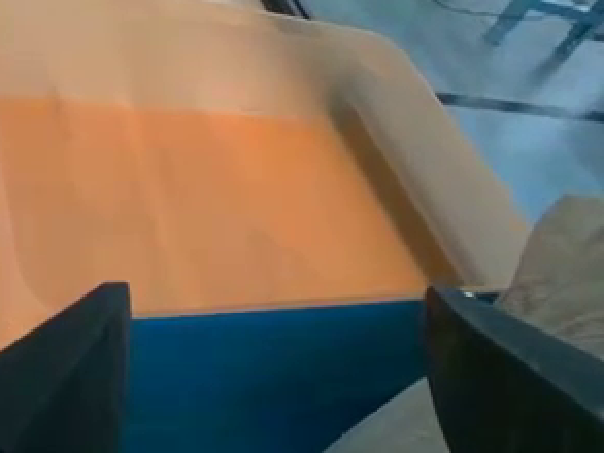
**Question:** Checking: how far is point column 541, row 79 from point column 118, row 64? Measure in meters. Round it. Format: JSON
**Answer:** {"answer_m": 3.02}

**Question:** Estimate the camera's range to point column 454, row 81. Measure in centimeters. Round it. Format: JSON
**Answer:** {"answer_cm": 265}

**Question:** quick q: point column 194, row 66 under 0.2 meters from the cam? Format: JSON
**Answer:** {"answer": false}

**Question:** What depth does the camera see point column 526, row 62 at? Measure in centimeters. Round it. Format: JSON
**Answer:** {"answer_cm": 315}

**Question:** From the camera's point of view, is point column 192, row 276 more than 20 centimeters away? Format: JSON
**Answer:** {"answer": true}

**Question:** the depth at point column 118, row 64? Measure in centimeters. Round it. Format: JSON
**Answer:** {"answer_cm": 35}

